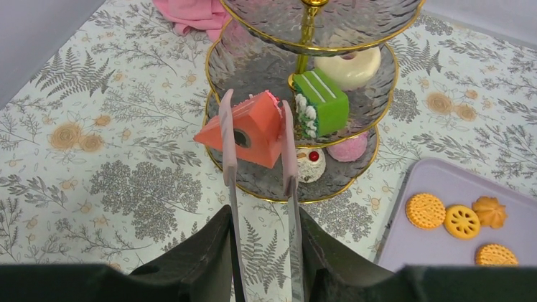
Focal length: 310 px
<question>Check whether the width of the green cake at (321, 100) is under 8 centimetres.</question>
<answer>Yes.</answer>
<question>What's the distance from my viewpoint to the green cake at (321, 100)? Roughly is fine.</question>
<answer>28 centimetres.</answer>
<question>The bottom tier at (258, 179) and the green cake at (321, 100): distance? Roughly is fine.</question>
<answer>17 centimetres.</answer>
